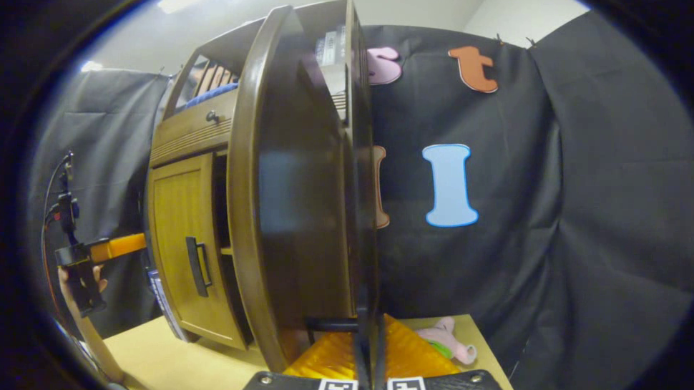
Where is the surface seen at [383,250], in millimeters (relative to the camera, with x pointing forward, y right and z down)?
(723, 117, 204)

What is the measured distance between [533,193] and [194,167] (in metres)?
1.038

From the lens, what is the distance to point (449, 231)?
68.8 cm

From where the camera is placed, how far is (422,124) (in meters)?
0.737

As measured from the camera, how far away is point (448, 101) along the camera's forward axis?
72.7 cm

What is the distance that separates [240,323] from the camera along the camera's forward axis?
40.8cm

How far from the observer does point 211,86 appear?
27.74 inches

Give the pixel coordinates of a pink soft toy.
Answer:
(449, 338)

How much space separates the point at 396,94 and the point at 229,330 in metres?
0.967

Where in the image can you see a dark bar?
(331,325)

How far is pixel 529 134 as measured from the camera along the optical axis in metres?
0.650

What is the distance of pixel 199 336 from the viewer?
1.672 ft

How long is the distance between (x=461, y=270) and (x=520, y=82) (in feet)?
3.072

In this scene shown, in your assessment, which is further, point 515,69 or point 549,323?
point 515,69

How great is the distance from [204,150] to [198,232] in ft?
0.656

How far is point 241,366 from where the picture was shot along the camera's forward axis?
1.283 feet

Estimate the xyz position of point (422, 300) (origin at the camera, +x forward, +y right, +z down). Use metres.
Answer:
(0.692, 0.260, 0.418)
